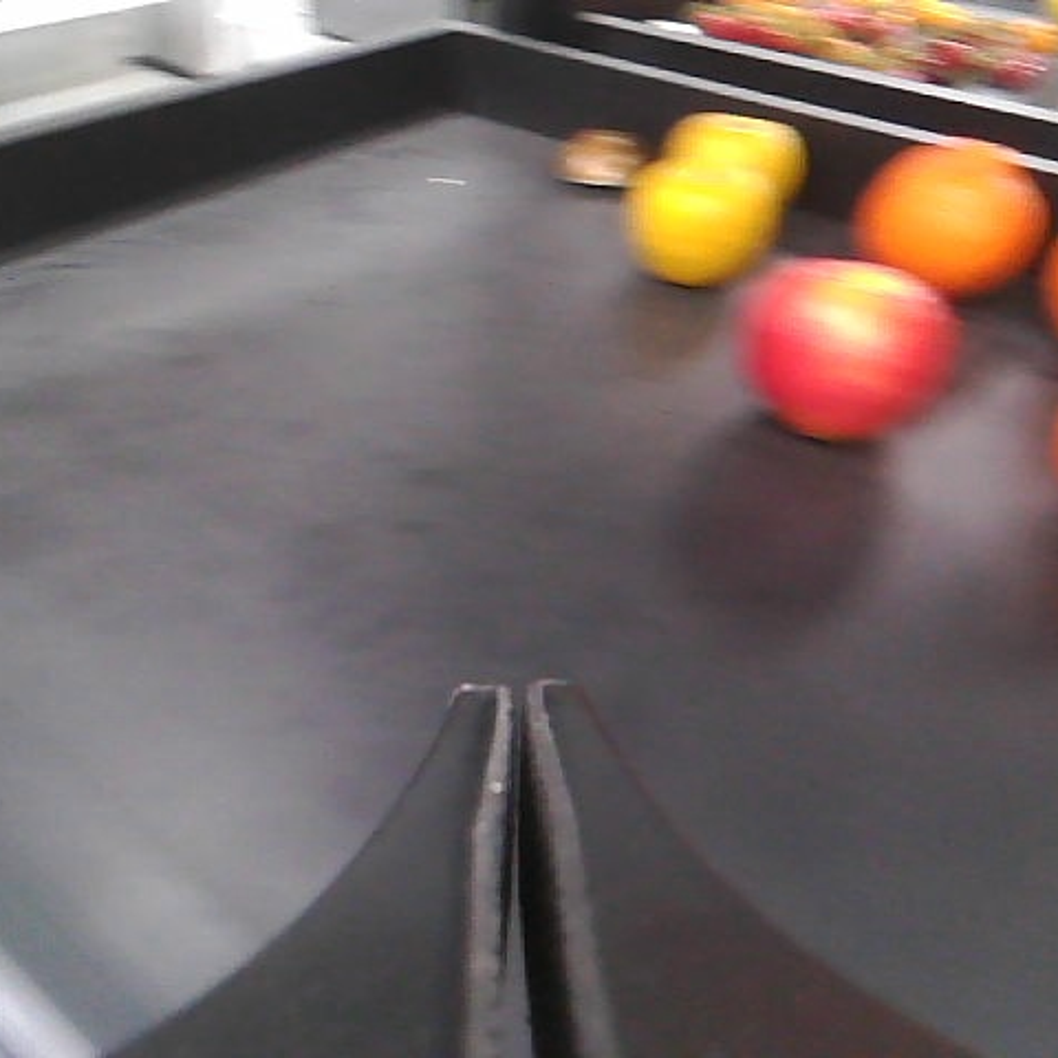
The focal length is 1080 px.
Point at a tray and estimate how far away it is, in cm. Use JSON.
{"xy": [252, 417], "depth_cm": 58.2}
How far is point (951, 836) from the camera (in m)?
0.357
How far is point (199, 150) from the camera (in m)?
0.831
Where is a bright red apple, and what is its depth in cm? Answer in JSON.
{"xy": [849, 342], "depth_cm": 52.4}
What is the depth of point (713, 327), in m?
0.681
